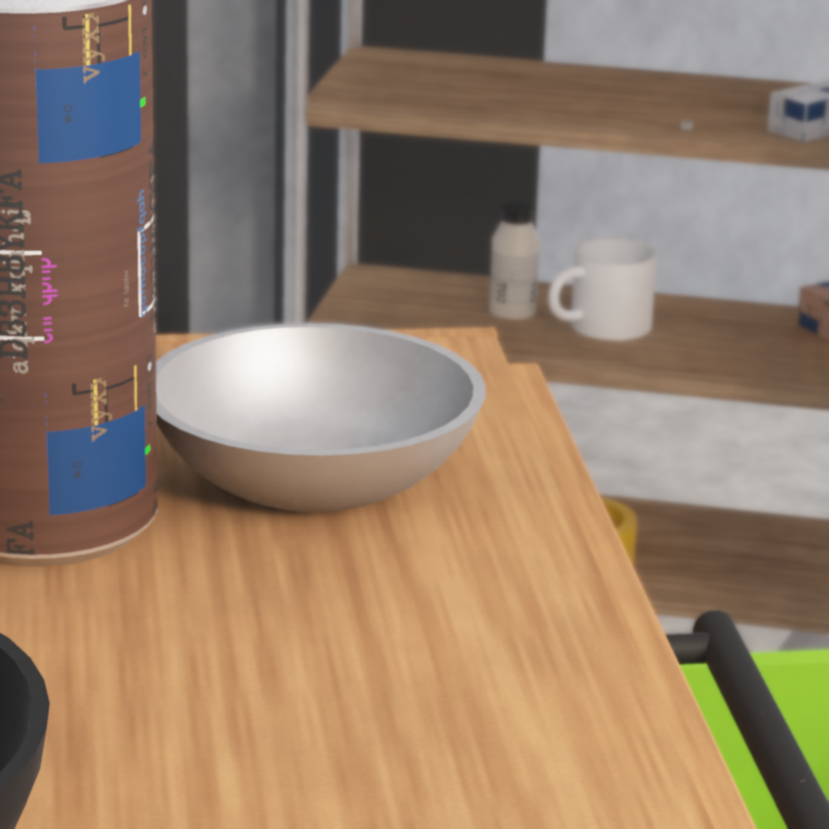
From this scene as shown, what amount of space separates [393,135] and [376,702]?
248.6 cm

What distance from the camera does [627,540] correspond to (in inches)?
99.04

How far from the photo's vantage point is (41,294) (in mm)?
558

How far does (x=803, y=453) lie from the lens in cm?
341.7

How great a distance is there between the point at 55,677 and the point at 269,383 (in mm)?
138

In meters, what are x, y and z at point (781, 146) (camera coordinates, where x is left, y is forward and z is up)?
(-0.325, 2.299, 0.237)

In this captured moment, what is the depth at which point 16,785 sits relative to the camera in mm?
434

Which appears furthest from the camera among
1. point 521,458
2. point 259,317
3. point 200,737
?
point 259,317

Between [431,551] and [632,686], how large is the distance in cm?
7.5

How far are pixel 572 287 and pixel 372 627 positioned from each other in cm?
206.0

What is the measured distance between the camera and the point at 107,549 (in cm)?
59.0

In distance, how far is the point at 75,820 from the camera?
49.1 cm

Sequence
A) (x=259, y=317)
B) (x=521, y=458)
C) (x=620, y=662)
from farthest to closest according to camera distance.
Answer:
(x=259, y=317), (x=521, y=458), (x=620, y=662)

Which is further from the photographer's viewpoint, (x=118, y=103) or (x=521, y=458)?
(x=521, y=458)

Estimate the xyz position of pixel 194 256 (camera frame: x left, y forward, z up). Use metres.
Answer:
(0.277, 3.263, 0.198)

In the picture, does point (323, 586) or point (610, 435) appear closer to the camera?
point (323, 586)

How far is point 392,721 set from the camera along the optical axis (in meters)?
0.529

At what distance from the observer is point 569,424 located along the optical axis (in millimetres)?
3484

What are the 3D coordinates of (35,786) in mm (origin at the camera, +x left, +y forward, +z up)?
(73, 502, -72)

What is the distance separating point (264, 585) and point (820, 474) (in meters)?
2.830

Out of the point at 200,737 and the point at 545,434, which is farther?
the point at 545,434

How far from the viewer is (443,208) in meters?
3.065

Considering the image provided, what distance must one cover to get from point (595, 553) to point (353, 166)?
6.605 ft
